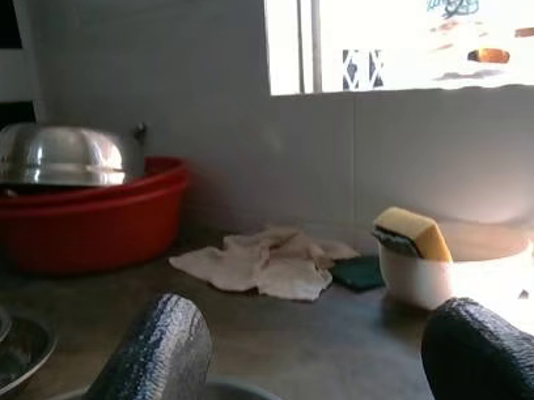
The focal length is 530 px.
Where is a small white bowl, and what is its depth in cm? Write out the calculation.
Position in the image: (492, 268)
Edges: (381, 268), (531, 261)
Size in the image = √((531 − 381)² + (268 − 261)²) = 150 px
Physical size ≈ 12.6 cm
Distance = focal length × physical size ÷ size in the image = 530 × 12.6 ÷ 150 = 44.5 cm
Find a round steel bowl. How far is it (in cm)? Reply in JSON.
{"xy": [32, 153], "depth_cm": 64.4}
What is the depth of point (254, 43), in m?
0.697
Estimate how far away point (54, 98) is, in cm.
101.5
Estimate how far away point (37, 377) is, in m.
0.401
